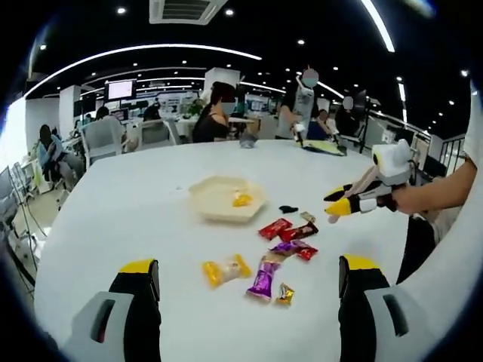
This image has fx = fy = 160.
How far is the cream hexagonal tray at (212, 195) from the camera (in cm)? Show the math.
True size ≈ 19.9 cm
Opposite edges: (190, 195), (265, 202)
Apparent size = √((265 − 190)² + (202 − 195)²) = 75 px
Distance from the camera = focal length × true size / apparent size = 160 × 19.9 / 75 = 42.5 cm
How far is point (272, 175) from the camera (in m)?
0.63
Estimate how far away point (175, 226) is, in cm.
32.8
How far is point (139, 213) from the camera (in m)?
0.35
